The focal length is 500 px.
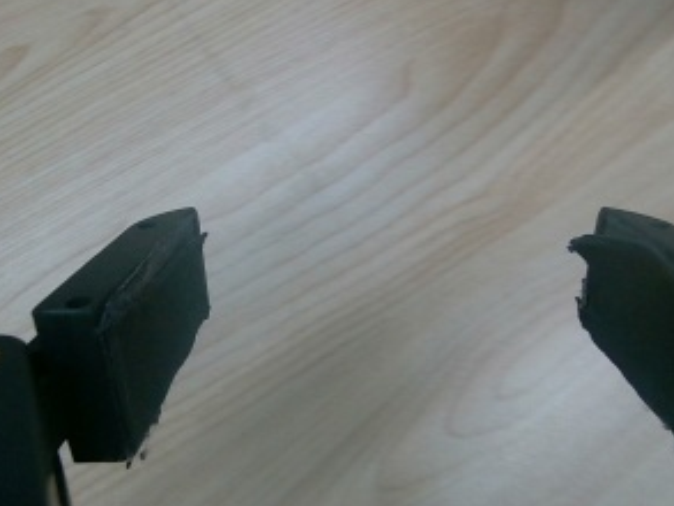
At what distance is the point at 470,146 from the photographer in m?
0.20

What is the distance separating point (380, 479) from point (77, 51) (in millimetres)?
210

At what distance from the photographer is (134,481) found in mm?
167

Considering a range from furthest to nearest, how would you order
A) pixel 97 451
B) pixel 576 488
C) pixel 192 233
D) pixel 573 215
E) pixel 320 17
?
pixel 320 17, pixel 573 215, pixel 576 488, pixel 192 233, pixel 97 451

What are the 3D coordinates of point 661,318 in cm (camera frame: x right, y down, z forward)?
(5.5, 1.1, 8.1)

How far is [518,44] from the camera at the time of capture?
0.22 m

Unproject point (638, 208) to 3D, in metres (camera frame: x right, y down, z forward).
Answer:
(0.122, -0.018, 0.196)

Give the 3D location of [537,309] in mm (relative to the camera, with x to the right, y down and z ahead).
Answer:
(75, 21, 184)

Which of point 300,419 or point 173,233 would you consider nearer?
point 173,233

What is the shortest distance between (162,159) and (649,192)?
0.20m

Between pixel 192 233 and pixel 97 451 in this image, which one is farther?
pixel 192 233

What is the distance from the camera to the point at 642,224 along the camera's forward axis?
0.09 meters

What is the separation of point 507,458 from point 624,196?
114mm

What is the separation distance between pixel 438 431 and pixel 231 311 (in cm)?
8.5

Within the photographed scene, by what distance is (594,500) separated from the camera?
166 mm

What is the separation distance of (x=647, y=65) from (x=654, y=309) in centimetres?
18.2

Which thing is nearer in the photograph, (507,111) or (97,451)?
(97,451)

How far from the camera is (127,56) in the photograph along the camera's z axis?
0.21 metres

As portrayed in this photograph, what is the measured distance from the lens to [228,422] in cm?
17.2

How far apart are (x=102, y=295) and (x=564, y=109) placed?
0.20m

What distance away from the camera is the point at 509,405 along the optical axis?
0.17 m

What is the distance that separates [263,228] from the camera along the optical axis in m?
0.19

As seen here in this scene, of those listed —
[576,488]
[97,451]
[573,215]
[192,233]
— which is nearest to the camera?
[97,451]
